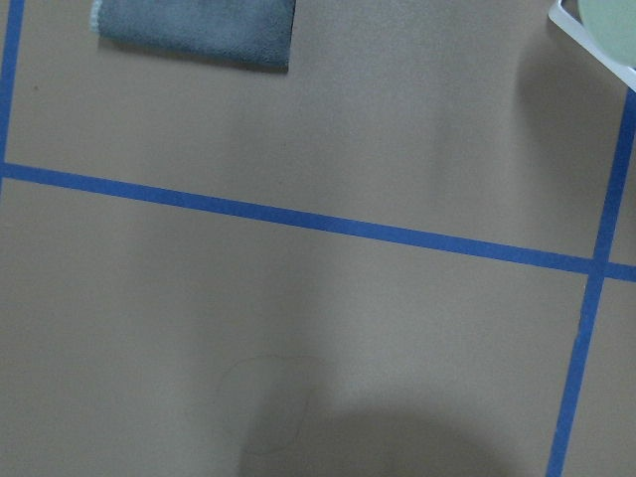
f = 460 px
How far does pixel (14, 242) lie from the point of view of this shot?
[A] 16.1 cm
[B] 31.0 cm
[B] 31.0 cm
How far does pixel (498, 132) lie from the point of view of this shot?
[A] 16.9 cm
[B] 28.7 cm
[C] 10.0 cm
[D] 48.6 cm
[B] 28.7 cm
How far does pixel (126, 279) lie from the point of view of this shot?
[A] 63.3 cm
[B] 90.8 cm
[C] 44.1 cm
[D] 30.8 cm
[D] 30.8 cm
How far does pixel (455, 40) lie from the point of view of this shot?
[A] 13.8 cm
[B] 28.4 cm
[B] 28.4 cm
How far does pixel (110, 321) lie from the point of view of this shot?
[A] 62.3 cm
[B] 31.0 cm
[B] 31.0 cm
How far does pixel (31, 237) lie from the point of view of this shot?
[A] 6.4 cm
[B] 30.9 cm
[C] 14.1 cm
[B] 30.9 cm
